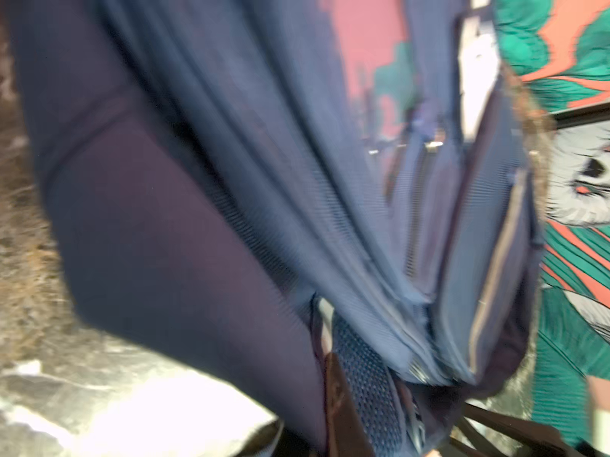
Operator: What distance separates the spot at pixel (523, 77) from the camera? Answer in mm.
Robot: Approximately 470 millimeters
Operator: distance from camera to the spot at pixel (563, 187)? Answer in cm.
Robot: Approximately 56.9 centimeters
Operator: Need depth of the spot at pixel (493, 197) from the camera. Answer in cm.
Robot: Approximately 19.6 centimeters
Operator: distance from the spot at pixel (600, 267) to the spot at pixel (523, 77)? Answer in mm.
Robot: Approximately 410 millimeters
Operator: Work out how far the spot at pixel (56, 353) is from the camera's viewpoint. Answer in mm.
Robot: Approximately 129 millimeters
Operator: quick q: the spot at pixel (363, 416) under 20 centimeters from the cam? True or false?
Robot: True
